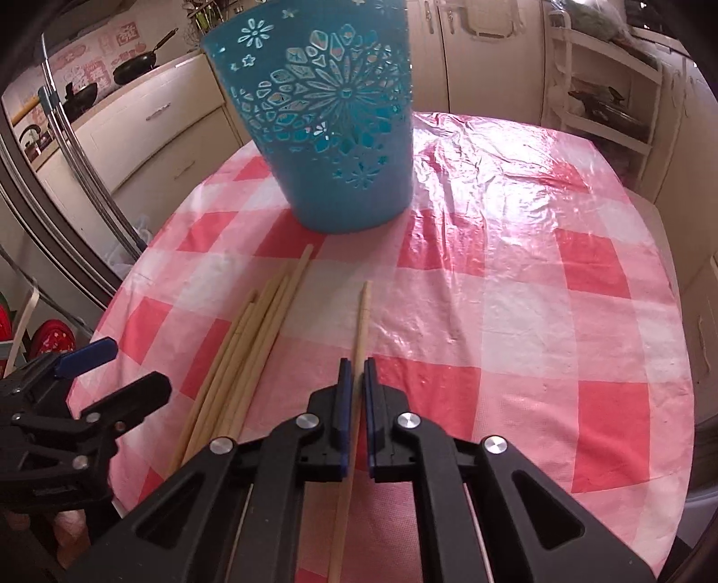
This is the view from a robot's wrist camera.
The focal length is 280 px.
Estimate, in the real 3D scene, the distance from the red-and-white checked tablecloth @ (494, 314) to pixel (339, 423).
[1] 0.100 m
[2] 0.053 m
1

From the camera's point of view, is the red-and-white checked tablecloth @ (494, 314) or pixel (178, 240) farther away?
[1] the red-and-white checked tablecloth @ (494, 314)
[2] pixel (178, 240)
2

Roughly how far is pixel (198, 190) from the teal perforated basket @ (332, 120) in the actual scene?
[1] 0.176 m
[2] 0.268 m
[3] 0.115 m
2

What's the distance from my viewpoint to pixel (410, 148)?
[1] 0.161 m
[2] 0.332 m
1

